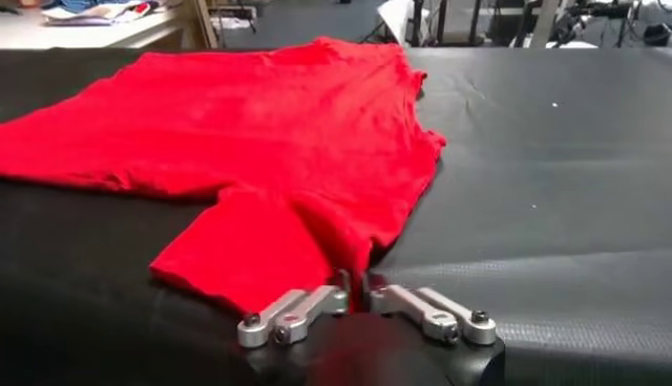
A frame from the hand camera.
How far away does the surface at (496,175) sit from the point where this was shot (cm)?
30.7 centimetres
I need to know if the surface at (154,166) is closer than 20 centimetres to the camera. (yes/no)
No
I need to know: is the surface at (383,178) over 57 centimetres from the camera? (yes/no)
No
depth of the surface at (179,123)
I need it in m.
0.368 metres
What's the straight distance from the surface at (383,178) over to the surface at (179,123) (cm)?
22.9 centimetres
